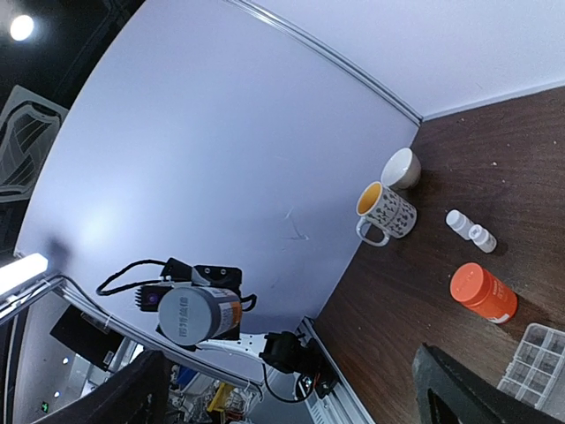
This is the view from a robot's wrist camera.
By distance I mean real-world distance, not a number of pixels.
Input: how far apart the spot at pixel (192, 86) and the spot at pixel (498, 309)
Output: ~85.1 cm
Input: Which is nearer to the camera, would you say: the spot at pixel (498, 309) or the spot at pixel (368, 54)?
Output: The spot at pixel (498, 309)
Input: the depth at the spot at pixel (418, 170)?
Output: ~68.7 cm
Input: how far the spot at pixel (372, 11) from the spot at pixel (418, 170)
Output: ~40.3 cm
